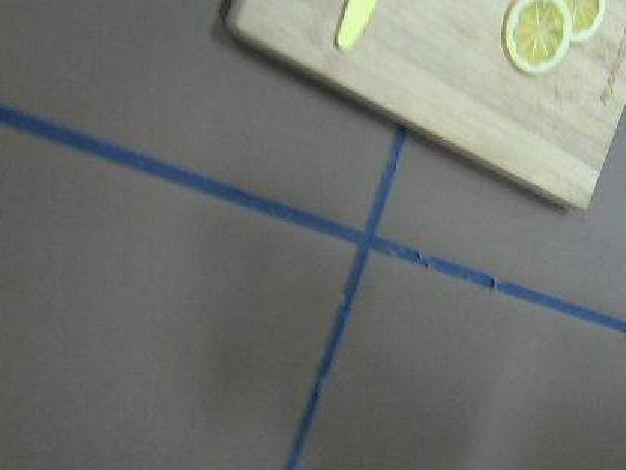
I'd like the distance from the camera to the point at (587, 245).
Answer:
approximately 59.6 cm
Do you think the point at (589, 416) or the point at (491, 233) is closer to the camera?
Answer:
the point at (491, 233)
how far past the point at (362, 224) is the point at (575, 409), depth-wise
Answer:
approximately 13.4 cm
